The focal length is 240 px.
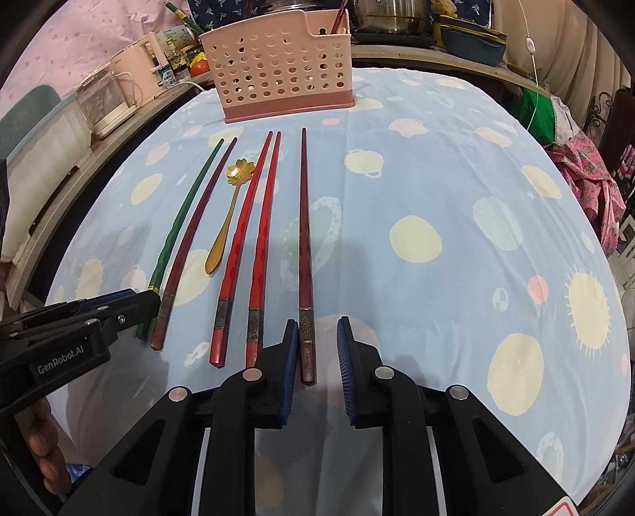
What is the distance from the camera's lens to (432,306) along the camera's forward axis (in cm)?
12.2

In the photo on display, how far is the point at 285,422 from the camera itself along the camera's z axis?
6.5cm

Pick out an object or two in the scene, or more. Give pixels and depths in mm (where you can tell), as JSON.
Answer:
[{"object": "maroon chopstick", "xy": [304, 237], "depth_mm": 157}, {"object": "holder", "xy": [277, 75], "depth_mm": 234}, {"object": "pink appliance", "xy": [139, 64]}]

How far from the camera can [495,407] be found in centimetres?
8.7

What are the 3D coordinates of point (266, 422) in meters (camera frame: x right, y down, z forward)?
(-0.016, 0.048, 0.064)

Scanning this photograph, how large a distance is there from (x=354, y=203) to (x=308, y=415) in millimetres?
137

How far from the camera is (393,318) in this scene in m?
0.123

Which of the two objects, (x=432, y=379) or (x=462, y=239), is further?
(x=462, y=239)

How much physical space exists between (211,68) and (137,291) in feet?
0.935

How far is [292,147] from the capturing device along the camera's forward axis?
220 millimetres

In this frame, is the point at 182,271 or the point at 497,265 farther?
the point at 182,271

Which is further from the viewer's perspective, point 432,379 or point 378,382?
point 432,379

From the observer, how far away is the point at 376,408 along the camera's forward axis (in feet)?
0.214

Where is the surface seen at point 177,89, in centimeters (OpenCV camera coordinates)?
(-39.6, -49.5, 46.4)

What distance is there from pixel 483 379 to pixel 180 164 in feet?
1.141

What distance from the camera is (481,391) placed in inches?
3.67

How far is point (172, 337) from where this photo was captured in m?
0.132

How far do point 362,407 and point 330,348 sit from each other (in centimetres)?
5.5
